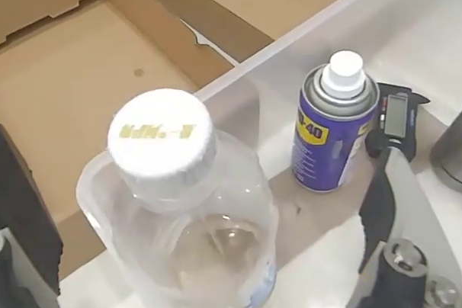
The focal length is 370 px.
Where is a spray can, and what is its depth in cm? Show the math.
Pixel: (338, 96)
Edges: (299, 108), (365, 133)
Apparent span = √((365 − 299)² + (133 − 108)²) = 71 px
Physical span ≈ 4.1 cm
Depth = focal length × physical span ÷ apparent span = 370 × 4.1 ÷ 71 = 21.4 cm
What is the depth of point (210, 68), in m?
0.310
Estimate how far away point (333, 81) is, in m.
0.199
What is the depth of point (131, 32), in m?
0.412
